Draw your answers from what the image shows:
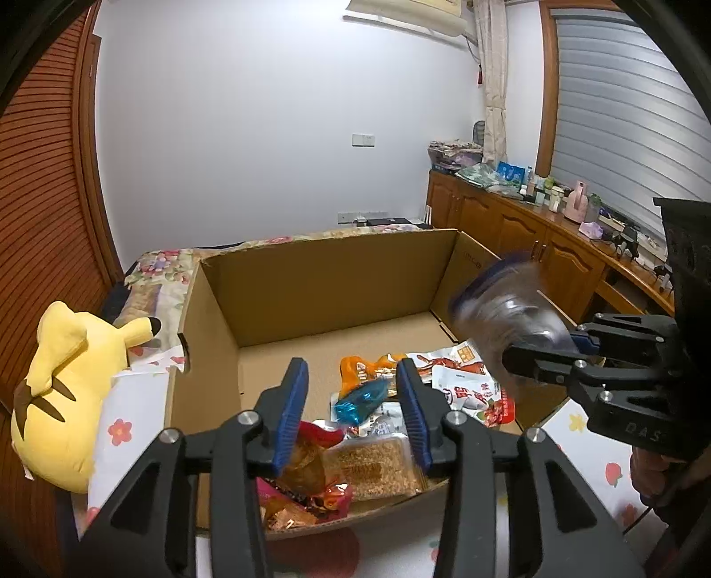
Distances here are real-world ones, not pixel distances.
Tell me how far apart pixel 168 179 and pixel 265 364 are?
72.09 inches

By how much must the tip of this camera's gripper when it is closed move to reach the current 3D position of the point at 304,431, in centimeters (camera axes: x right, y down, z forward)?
(-2.8, 4.5, 1.4)

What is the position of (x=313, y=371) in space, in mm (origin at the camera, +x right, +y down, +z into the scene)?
(-44, 83, 289)

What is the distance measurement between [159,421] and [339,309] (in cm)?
24.8

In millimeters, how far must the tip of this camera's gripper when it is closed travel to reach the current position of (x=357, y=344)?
197

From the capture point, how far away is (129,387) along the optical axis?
0.770 feet

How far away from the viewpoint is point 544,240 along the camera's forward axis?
1.149 metres

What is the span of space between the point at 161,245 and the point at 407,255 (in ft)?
6.669

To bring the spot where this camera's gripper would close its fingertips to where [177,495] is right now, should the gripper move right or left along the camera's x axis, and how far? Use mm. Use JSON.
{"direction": "left", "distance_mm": 48}

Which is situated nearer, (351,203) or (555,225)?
(555,225)

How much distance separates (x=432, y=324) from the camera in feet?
1.174

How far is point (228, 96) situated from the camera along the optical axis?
1.253 metres

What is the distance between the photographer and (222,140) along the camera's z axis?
1.421 m

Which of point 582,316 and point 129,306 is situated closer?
point 129,306

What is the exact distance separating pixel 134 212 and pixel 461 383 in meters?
2.166

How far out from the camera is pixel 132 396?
0.226 metres

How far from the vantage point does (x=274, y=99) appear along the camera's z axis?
1.372m

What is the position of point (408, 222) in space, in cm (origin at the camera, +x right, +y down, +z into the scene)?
(43.8, -58.5, 208.6)

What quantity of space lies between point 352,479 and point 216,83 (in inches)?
77.91

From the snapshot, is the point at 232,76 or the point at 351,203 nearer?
the point at 232,76

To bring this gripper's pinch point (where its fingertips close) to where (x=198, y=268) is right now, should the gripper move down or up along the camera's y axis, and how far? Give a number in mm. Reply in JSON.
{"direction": "up", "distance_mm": 60}

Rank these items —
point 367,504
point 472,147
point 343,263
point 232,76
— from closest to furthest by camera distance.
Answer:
point 367,504 → point 343,263 → point 232,76 → point 472,147

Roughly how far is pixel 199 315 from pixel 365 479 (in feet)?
0.609

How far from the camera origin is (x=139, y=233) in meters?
1.529

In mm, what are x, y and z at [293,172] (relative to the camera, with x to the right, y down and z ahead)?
(-411, -853, 1720)

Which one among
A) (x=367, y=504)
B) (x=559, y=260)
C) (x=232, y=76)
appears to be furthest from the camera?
(x=232, y=76)

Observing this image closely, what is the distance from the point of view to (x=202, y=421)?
0.148 metres
